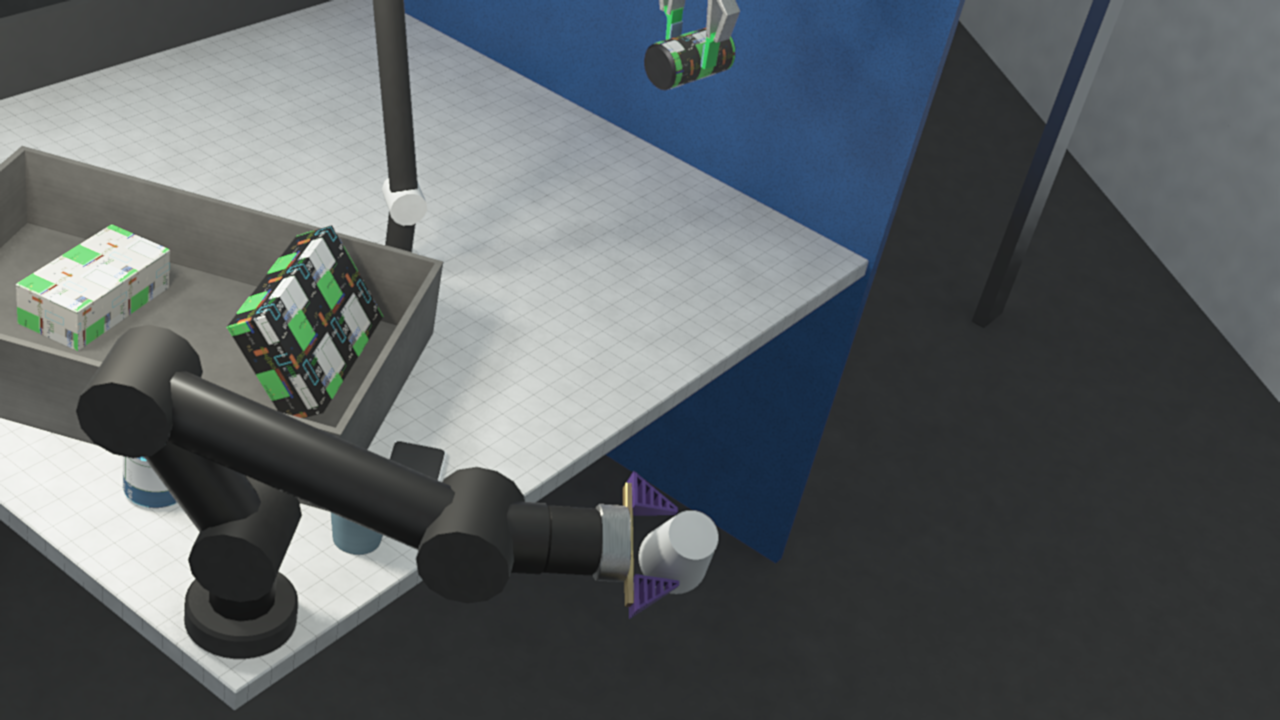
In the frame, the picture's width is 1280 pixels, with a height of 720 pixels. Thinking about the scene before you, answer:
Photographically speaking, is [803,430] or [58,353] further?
[803,430]

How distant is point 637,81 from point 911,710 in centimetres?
117.5

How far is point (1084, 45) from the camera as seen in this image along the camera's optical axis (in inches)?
134.13

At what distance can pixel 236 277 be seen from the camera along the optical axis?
224.2 cm

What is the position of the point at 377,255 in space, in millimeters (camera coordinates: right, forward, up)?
(-353, 2176, 140)

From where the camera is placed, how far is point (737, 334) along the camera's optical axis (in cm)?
238.2

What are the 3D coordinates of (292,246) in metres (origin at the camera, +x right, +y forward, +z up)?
(-0.454, 2.113, 0.148)

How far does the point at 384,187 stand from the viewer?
2265 mm

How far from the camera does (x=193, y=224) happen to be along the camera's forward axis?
2207 millimetres

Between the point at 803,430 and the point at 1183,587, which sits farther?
the point at 1183,587

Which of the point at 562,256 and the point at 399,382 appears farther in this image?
the point at 562,256

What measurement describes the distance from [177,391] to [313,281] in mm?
514

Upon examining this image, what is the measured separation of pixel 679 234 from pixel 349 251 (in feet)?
1.993

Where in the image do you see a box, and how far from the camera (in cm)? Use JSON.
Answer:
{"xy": [306, 323], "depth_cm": 201.3}

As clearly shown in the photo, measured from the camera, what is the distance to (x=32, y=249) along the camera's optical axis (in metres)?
2.214

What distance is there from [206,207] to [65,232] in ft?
0.749

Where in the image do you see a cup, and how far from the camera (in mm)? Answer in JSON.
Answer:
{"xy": [680, 550], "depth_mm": 1582}

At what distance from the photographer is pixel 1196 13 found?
413.8cm

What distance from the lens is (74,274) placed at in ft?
6.831
